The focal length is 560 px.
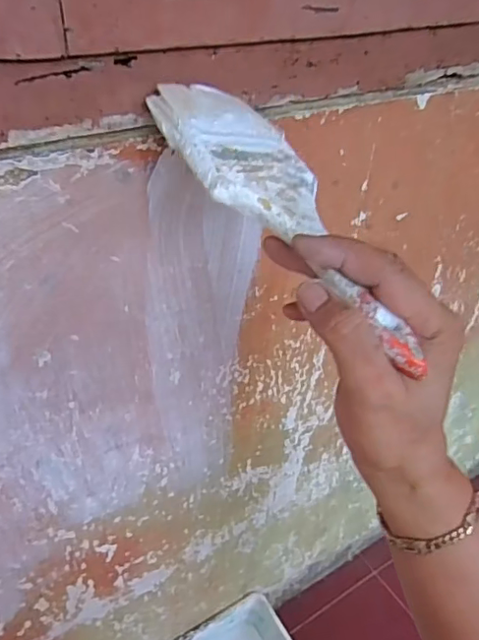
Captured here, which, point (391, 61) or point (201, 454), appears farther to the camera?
point (201, 454)

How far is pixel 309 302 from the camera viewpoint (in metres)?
0.258

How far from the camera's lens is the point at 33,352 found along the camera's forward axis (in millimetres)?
380

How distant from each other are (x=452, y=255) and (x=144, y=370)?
359 millimetres

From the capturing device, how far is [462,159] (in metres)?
0.515

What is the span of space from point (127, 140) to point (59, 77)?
0.053m

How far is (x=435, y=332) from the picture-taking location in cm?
25.8

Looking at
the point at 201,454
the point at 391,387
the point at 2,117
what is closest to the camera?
the point at 391,387

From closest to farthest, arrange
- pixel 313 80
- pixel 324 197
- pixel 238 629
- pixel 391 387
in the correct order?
pixel 391 387, pixel 313 80, pixel 324 197, pixel 238 629

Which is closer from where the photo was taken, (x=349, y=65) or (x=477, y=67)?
(x=349, y=65)

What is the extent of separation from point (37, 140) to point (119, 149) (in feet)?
0.160

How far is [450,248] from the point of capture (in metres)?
0.585

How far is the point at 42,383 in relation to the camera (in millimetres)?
398

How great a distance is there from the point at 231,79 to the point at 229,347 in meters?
0.222

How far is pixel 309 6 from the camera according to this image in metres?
0.341

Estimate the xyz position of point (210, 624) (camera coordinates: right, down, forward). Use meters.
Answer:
(-0.037, 0.401, 0.740)

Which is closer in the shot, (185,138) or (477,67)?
(185,138)

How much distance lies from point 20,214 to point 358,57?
0.829 ft

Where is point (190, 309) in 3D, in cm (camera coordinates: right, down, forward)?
(-3.8, -0.8, 43.5)

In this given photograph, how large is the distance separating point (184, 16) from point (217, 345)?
252 mm

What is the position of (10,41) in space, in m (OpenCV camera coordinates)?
(-0.111, -0.135, 0.270)

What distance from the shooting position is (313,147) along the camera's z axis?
410mm

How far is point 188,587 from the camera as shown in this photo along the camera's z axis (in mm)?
660
